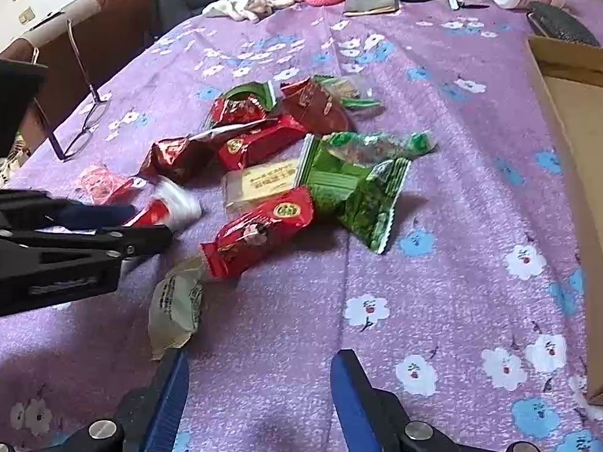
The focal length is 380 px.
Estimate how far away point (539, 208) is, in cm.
16.7
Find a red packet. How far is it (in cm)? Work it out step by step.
Pixel: (250, 236)
Edges: (208, 265), (310, 198)
Apparent size = sqrt((310 - 208)^2 + (265 - 198)^2) = 122 px
Real size: about 6.6 cm
Distance from the camera = focal length * real size / apparent size = 380 * 6.6 / 122 = 20.6 cm
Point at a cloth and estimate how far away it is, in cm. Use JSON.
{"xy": [250, 2], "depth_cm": 52.2}
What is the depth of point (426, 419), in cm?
12.8
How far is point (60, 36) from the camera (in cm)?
115.2
